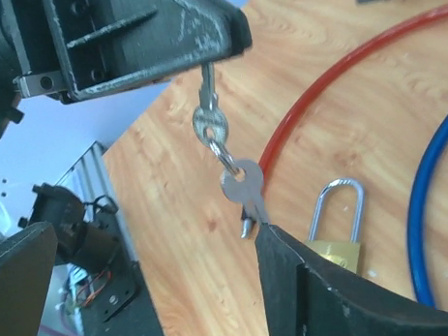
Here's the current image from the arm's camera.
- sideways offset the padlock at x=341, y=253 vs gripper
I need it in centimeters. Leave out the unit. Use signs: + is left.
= -15.7
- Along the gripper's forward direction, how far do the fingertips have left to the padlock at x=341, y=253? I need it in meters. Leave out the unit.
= 0.103
